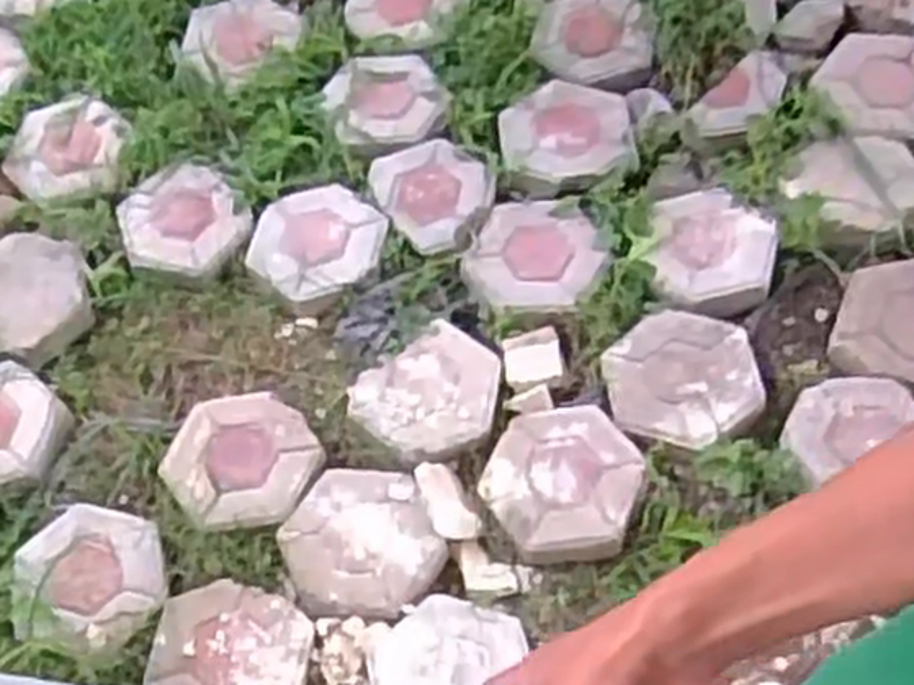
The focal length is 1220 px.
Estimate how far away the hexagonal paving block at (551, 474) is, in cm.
158.3
